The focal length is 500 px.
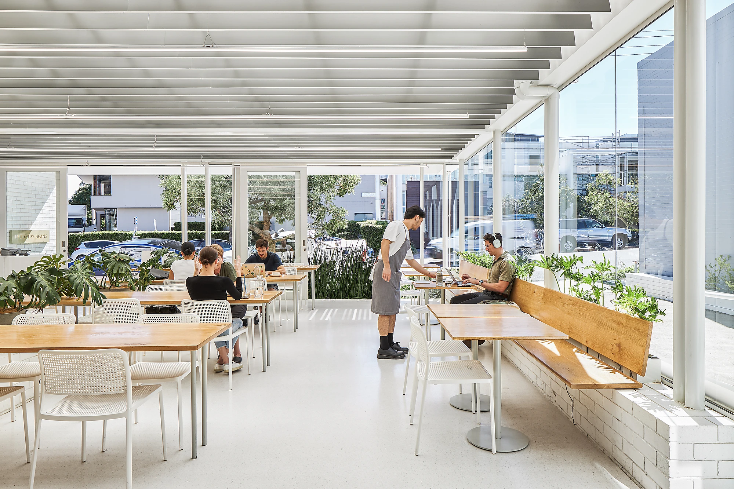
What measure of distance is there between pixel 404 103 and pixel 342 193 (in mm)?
12337

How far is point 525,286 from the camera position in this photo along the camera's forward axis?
17.9 feet

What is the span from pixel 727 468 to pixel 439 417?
180 cm

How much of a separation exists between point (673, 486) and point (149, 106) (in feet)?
21.0

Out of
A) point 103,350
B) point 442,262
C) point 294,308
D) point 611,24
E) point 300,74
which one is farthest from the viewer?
point 442,262

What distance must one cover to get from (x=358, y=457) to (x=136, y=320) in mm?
2245

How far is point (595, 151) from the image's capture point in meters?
4.40

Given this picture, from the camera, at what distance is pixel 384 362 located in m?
5.42

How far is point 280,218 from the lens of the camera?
33.4ft

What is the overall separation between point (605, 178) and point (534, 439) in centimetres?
227

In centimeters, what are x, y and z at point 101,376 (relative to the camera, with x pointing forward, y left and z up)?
(260, 139, -69)

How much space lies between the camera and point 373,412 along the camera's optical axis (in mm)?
3871

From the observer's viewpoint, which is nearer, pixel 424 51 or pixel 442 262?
pixel 424 51

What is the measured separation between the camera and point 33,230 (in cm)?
1034

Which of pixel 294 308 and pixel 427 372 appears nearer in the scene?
pixel 427 372

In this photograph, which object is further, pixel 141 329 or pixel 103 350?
pixel 141 329

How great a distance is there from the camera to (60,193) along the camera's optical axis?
33.9ft

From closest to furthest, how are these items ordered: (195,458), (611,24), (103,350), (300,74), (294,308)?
1. (103,350)
2. (195,458)
3. (611,24)
4. (300,74)
5. (294,308)

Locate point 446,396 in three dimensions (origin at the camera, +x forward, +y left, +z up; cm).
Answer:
(426, -69, -131)

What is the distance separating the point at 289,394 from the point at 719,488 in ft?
10.1

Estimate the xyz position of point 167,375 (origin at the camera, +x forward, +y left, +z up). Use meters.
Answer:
(3.27, 1.31, -0.87)

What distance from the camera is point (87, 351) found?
2.53m

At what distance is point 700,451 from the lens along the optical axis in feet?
8.13
